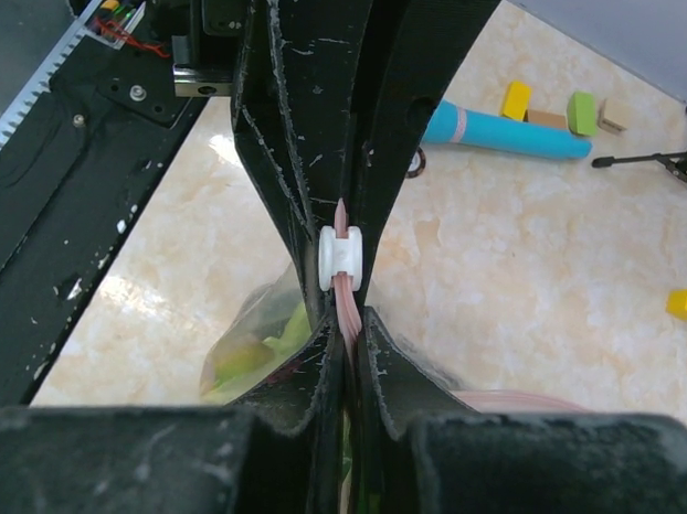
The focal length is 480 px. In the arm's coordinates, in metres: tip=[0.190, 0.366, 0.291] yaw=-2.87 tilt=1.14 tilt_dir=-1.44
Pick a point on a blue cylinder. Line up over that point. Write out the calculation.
Blue cylinder: pixel (464, 127)
Spot straight below the gripper: (261, 352)
Gap right in the image: about 0.180 m
Gap up in the image: about 0.221 m
Image right, in the arm's axes = (cos(yaw), sin(yaw)) = (cos(-2.87), sin(-2.87)) = (-0.963, -0.268)
Image up, in the arm's axes = (-sin(yaw), cos(yaw)) = (0.268, -0.963)
Move = gap right * image right + gap up * image up = 0.180 * (-0.963, -0.268) + 0.221 * (0.268, -0.963) = (-0.114, -0.261) m
Goal = tip + move = (0.190, 0.366) + (-0.114, -0.261) = (0.076, 0.105) m
Distance to move = sqrt((-0.114)^2 + (-0.261)^2) = 0.285 m
Lined up before the move (within 0.02 m)? 0.285 >= 0.02, so no
